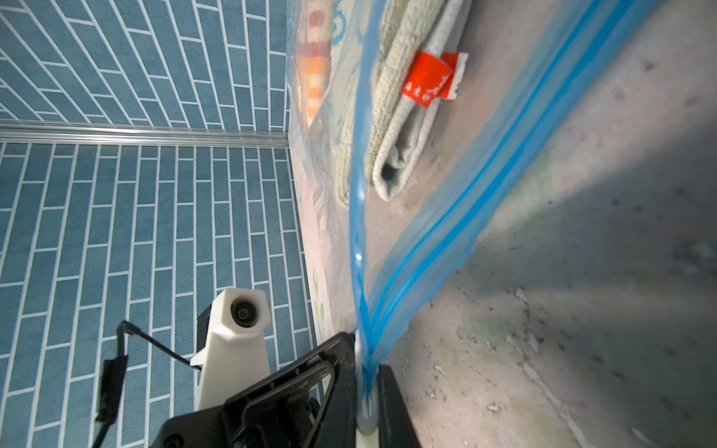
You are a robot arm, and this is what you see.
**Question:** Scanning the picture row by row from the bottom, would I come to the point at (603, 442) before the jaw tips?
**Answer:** Yes.

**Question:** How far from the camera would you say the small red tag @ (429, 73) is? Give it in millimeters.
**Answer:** 95 mm, roughly.

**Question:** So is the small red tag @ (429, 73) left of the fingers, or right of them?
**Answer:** Right.

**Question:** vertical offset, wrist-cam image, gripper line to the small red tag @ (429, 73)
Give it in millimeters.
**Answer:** Estimate: 95 mm up.

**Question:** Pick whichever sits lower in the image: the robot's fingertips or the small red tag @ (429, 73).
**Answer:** In the image, the robot's fingertips appear lower than the small red tag @ (429, 73).

